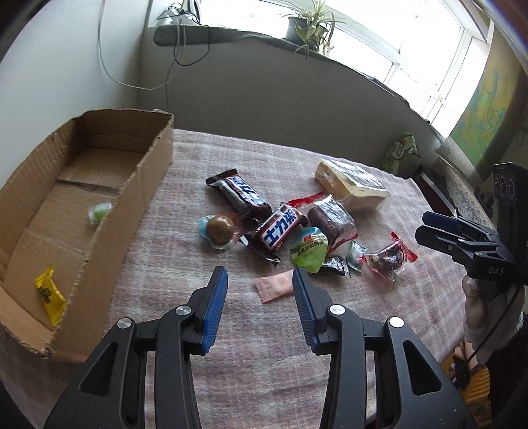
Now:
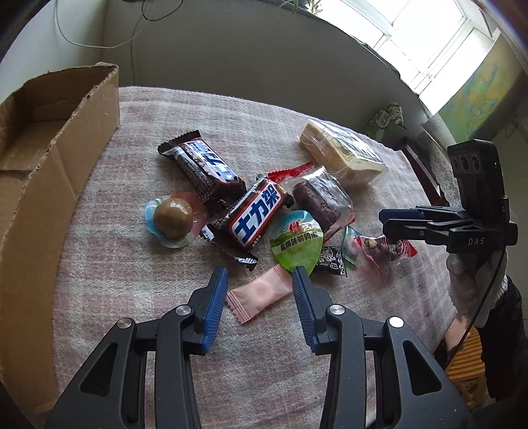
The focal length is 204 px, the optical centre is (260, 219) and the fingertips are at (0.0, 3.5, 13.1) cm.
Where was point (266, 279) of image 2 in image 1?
[285, 275]
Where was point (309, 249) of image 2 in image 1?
[317, 252]
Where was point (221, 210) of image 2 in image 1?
[254, 225]
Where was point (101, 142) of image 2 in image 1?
[161, 172]
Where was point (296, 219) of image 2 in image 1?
[309, 233]
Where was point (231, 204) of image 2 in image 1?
[261, 221]
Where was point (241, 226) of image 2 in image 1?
[268, 235]
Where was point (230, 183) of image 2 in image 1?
[260, 206]
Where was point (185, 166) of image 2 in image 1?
[228, 194]
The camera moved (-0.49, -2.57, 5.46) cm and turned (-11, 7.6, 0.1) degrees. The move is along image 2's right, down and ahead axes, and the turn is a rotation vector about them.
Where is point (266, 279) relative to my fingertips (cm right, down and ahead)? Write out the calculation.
Same point in image 1: (285, 275)
Lens distortion: small
With the camera's turn undone = (285, 275) rotated by (11, -7.6, -0.1) degrees = (257, 234)
Disparity in y = 234 − 279 = -45 px
Pixels from centre = 234 − 219 = 15 px
Depth = (focal length × move down − pixels from centre × move ahead) ÷ disparity = (204 × (-2.57) − 15 × 5.46) ÷ (-45) = (-524.28 − 81.9) ÷ (-45) = -606.18 ÷ (-45) = 13.5 cm
Right of the camera = (x − centre x) × depth ÷ focal length = (266 − 260) × 13.5 ÷ 204 = 0.4 cm
Down from the camera = (y − centre y) × depth ÷ focal length = (279 − 219) × 13.5 ÷ 204 = 4.0 cm
Offset = (right, down, depth) − fingertips = (0.4, 4.0, 13.5) − (0.0, 3.5, 13.1) = (0.4, 0.5, 0.4) cm
Between the fingers? yes
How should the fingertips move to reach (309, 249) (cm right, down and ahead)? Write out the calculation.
Same point in image 1: (317, 252)
Lens distortion: small
With the camera's turn undone = (317, 252) rotated by (11, -7.6, -0.1) degrees = (288, 212)
Disparity in y = 212 − 249 = -37 px
Pixels from centre = 212 − 219 = -7 px
Depth = (focal length × move down − pixels from centre × move ahead) ÷ disparity = (204 × (-2.57) − (-7) × 5.46) ÷ (-37) = (-524.28 − (-38.22)) ÷ (-37) = -486.06 ÷ (-37) = 13.1 cm
Right of the camera = (x − centre x) × depth ÷ focal length = (309 − 260) × 13.1 ÷ 204 = 3.1 cm
Down from the camera = (y − centre y) × depth ÷ focal length = (249 − 219) × 13.1 ÷ 204 = 1.9 cm
Offset = (right, down, depth) − fingertips = (3.1, 1.9, 13.1) − (0.0, 3.5, 13.1) = (3.1, -1.6, 0.0) cm
Between the fingers? maybe
